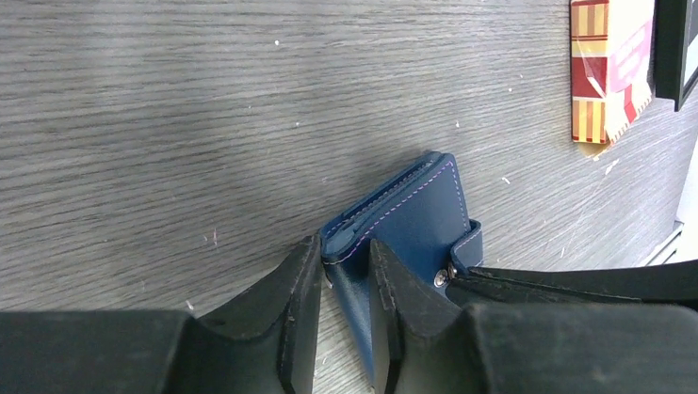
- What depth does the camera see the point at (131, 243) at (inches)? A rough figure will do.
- About 4 inches from the camera.
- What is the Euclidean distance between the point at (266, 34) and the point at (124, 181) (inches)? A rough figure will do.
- Around 2 inches, point to point.
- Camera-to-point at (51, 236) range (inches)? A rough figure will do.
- Depth: 4 inches.
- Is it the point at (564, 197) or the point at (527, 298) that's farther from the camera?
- The point at (564, 197) is deeper.
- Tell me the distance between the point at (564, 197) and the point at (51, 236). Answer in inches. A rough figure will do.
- The distance is about 12 inches.
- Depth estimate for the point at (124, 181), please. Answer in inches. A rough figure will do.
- The point at (124, 181) sits about 4 inches away.
